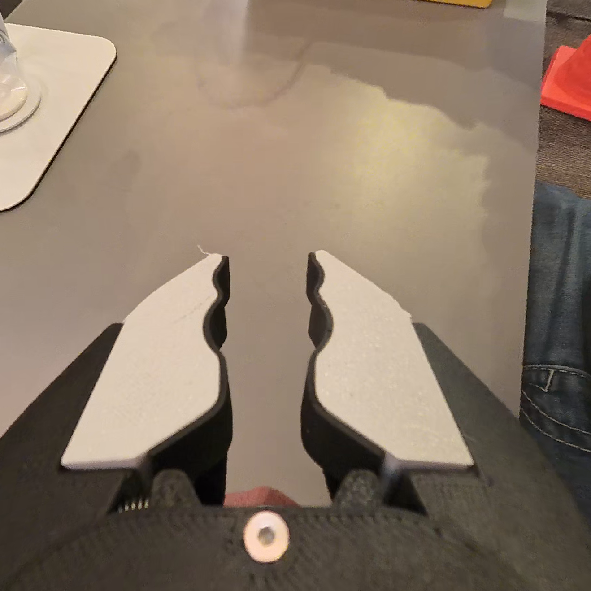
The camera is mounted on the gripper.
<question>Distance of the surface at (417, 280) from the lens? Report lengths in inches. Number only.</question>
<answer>10.9</answer>
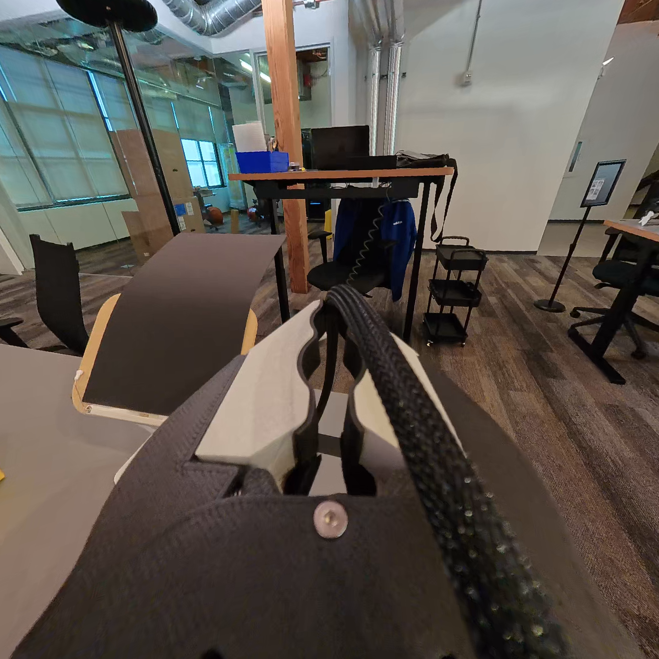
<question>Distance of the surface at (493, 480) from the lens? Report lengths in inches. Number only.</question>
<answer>2.4</answer>
